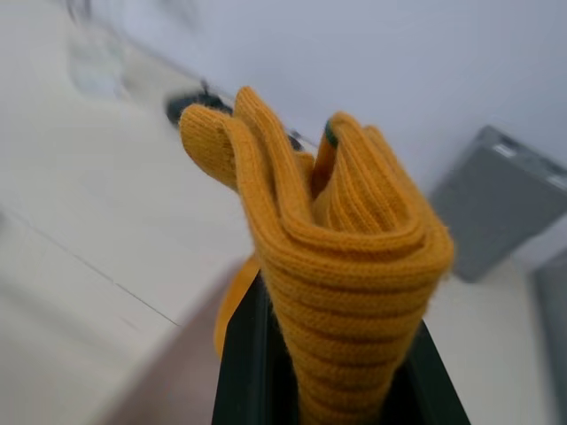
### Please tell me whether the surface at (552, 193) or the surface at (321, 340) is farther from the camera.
The surface at (552, 193)

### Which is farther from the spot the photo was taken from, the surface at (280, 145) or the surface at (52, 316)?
The surface at (52, 316)

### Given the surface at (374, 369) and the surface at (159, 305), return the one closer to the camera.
The surface at (374, 369)

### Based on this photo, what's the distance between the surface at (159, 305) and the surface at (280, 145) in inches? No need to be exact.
11 in

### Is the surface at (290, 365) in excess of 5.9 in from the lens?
No

